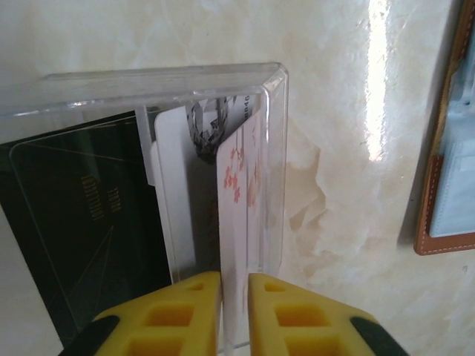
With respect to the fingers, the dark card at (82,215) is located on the left.
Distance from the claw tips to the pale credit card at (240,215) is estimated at 1 in.
